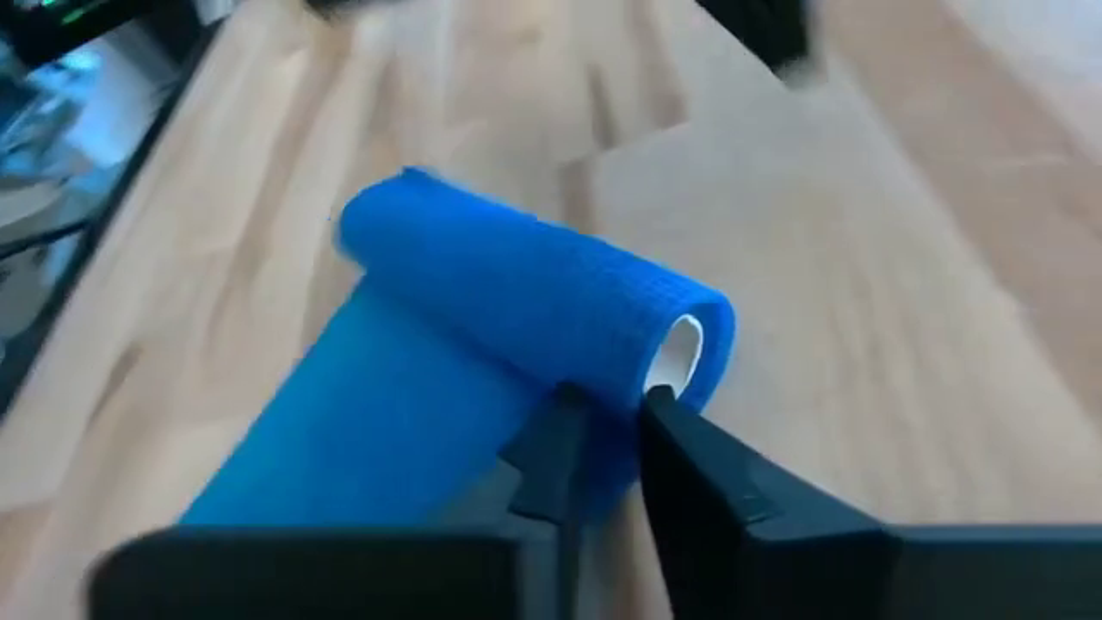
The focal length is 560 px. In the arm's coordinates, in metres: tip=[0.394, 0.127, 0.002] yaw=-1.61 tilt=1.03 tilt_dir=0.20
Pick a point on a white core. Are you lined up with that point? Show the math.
White core: pixel (684, 347)
Going straight down, the gripper lands at: (614, 406)
Offset right in the image: about 0.016 m
Offset up in the image: about 0.007 m
Image right, in the arm's axes = (cos(yaw), sin(yaw)) = (cos(-1.61), sin(-1.61)) = (-0.039, -0.999)
Image up, in the arm's axes = (-sin(yaw), cos(yaw)) = (0.999, -0.039)
Move = offset right * image right + offset up * image up = 0.016 * (-0.039, -0.999) + 0.007 * (0.999, -0.039) = (0.006, -0.016) m
Goal = tip + move = (0.394, 0.127) + (0.006, -0.016) = (0.400, 0.111) m
Length of the move = sqrt(0.006^2 + (-0.016)^2) = 0.017 m
Lined up (within 0.02 m)? 0.017 < 0.02, so yes
